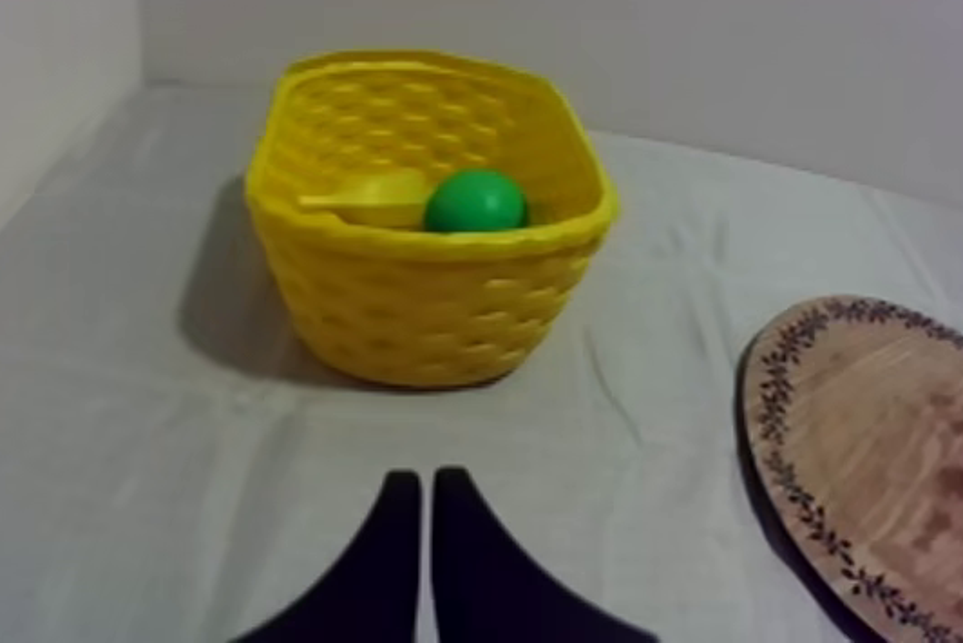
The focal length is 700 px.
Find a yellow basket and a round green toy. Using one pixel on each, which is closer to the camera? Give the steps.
Yellow basket: pixel (419, 316), depth ≈ 33.1 cm
Round green toy: pixel (476, 200), depth ≈ 43.3 cm
Comparison: 33.1 < 43.3
Closer: yellow basket
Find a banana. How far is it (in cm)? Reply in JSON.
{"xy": [370, 194], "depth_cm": 51.1}
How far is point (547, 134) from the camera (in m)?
0.451
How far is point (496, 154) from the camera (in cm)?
49.7
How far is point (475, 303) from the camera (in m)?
0.327
